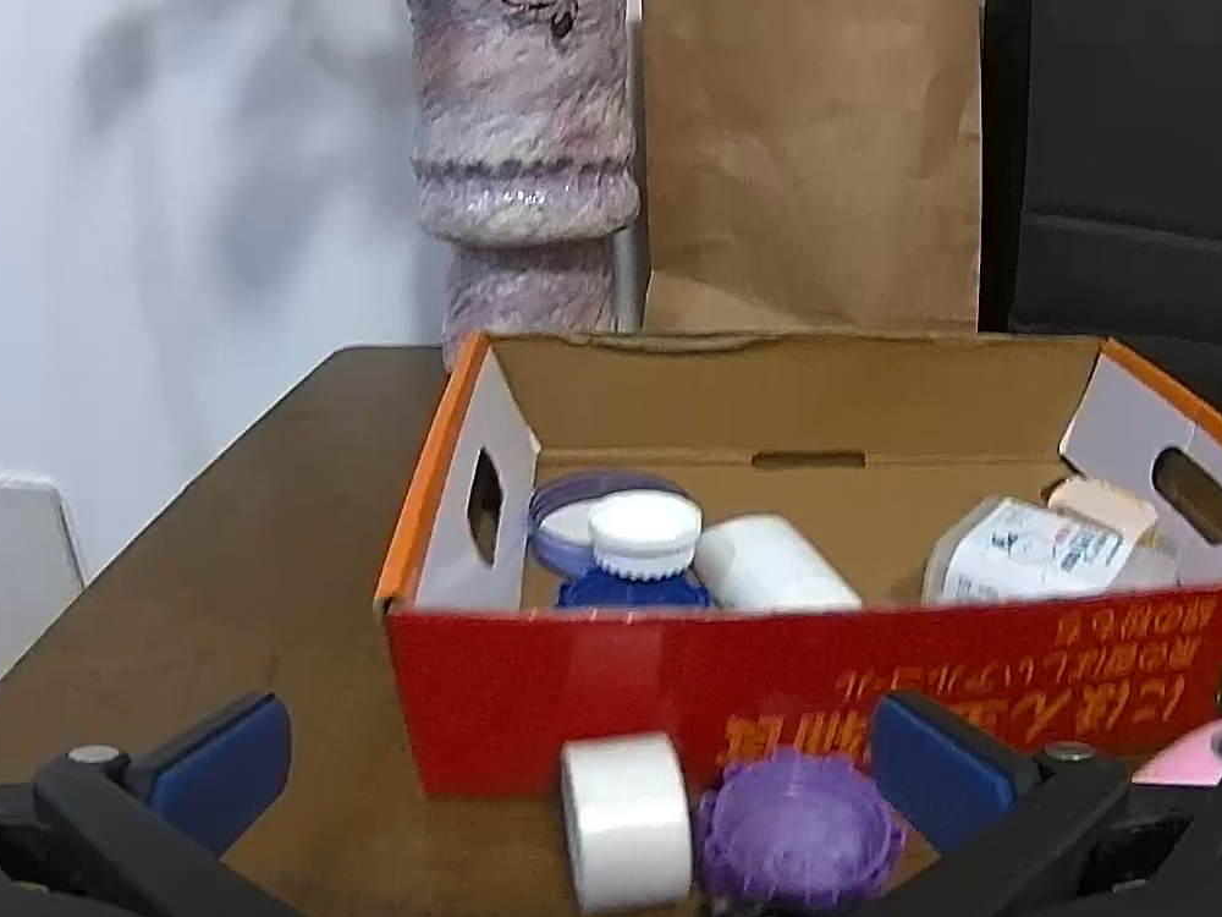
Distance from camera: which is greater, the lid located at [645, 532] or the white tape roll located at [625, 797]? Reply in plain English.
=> The lid, it's more distant.
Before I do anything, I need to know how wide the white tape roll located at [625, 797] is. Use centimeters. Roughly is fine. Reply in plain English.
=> Best guess: 3 centimeters.
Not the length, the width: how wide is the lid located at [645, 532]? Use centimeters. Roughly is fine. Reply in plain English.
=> I'd put it at 4 centimeters.
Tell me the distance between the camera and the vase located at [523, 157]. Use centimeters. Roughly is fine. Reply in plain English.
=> The depth is 46 centimeters.
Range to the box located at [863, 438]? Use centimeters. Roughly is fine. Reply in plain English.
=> 45 centimeters, roughly.
